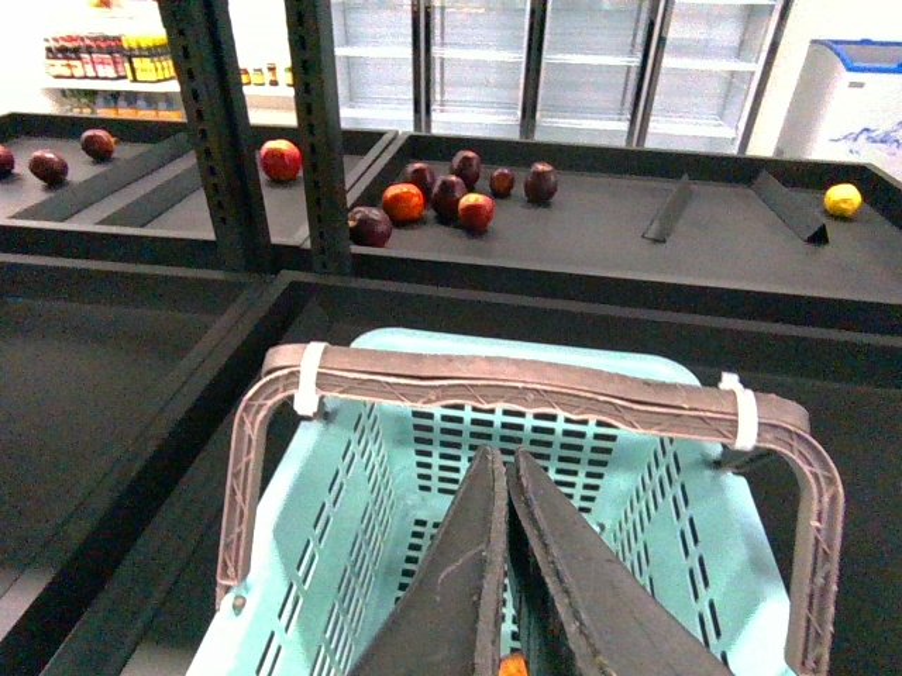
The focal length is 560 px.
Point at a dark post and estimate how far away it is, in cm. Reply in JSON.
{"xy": [199, 24], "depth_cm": 67.2}
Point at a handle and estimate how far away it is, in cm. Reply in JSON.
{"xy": [417, 380], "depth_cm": 26.2}
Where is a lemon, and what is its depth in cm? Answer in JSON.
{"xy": [843, 197], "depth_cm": 124.1}
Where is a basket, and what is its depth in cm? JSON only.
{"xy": [353, 507], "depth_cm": 42.9}
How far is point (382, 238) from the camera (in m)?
1.041
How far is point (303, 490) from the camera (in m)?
0.343
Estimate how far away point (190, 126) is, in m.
0.740
